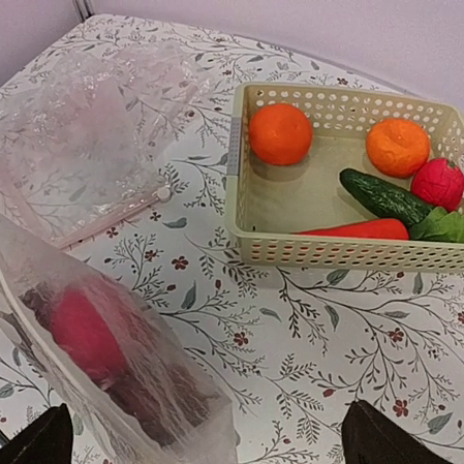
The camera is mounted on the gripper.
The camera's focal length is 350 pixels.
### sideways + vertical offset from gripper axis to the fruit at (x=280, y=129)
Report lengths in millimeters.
84 millimetres right, 47 millimetres up.

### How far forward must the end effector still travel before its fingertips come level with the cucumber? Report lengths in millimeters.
About 275 millimetres.

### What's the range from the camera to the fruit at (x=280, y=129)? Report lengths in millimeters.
About 362 millimetres.

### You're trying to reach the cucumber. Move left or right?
Right.

